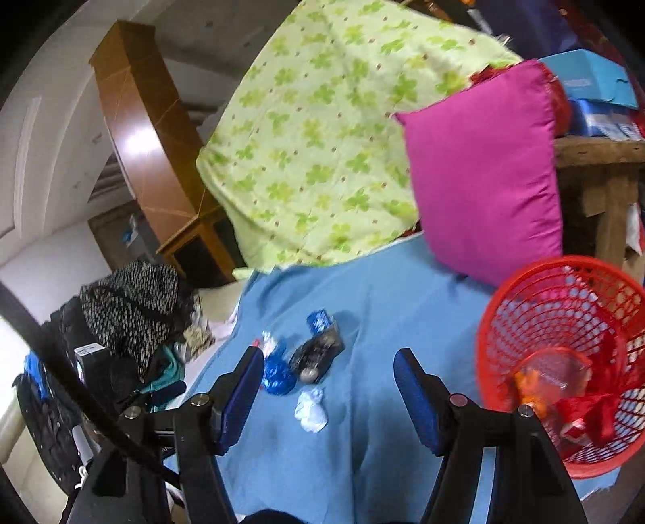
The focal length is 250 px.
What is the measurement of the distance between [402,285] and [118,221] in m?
5.047

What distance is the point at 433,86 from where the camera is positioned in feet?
1.502

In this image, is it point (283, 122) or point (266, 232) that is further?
point (266, 232)

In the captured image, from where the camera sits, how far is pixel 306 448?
0.316m

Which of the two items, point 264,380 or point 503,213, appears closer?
point 503,213

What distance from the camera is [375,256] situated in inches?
31.93

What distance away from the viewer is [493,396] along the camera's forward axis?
0.143 meters

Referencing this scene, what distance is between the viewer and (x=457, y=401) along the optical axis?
7.4 centimetres

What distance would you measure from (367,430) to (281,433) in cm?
15.7

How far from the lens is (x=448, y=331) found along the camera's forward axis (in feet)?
1.255

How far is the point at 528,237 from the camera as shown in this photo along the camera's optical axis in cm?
25.5

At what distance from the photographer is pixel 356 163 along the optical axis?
0.976 m

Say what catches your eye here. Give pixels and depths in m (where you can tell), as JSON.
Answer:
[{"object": "cluttered wooden shelf", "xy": [597, 149]}, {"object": "dark wrapper", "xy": [317, 355], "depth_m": 0.437}, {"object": "tissue", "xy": [311, 411], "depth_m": 0.343}, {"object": "red mesh basket", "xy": [488, 363]}]

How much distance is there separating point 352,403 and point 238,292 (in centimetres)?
82.4

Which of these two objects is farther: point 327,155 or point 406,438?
point 327,155

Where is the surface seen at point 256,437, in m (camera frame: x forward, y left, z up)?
(0.376, 0.128, -0.279)

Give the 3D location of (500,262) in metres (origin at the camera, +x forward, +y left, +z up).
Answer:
(0.317, -0.271, 0.034)

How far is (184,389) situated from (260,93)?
126.9 cm
